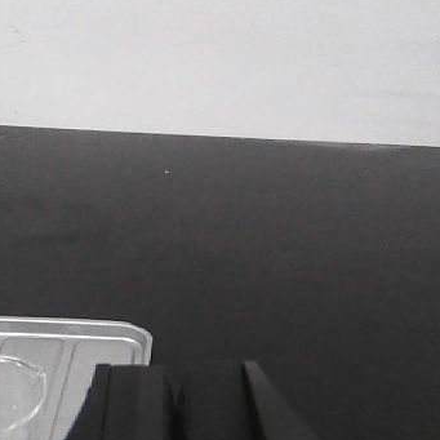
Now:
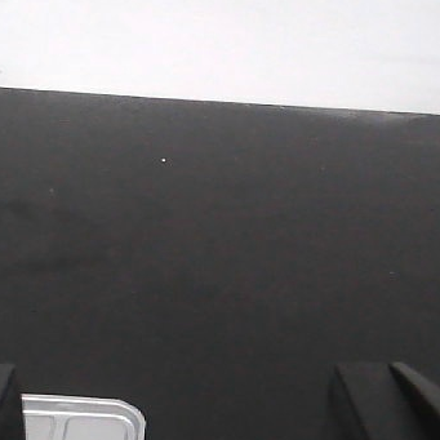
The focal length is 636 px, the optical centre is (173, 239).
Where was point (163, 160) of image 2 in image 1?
[166, 172]
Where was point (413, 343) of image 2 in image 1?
[413, 294]
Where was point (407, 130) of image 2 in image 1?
[394, 156]
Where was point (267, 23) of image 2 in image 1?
[260, 61]
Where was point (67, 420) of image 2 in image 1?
[76, 342]
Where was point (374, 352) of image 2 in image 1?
[376, 299]
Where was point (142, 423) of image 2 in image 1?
[149, 339]
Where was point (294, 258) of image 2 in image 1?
[294, 236]
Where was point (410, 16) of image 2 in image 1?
[388, 52]
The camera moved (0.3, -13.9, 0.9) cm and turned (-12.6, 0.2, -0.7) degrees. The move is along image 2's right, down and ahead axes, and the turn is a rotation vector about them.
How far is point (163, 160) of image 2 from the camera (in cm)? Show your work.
Same point in image 1: (166, 172)
Lens distortion: small
Corrected for the turn = (166, 172) rotated by (12.6, -0.2, 0.7) degrees = (165, 25)
Disparity in y = 25 - 160 = -135 px
Pixels from centre = 25 - 239 = -214 px
Depth = (focal length · move down - pixels from centre · move ahead) / disparity = (636 · (-13.9) - (-214) · 0.9) / (-135) = (-8840.4 - (-192.6)) / (-135) = -8647.8 / (-135) = 64.1 cm
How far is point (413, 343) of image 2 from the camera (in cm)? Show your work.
Same point in image 1: (413, 294)
Lens distortion: small
Corrected for the turn = (413, 294) rotated by (12.6, -0.2, 0.7) degrees = (412, 156)
Disparity in y = 156 - 343 = -187 px
Pixels from centre = 156 - 239 = -83 px
Depth = (focal length · move down - pixels from centre · move ahead) / disparity = (636 · (-13.9) - (-83) · 0.9) / (-187) = (-8840.4 - (-74.7)) / (-187) = -8765.7 / (-187) = 46.9 cm
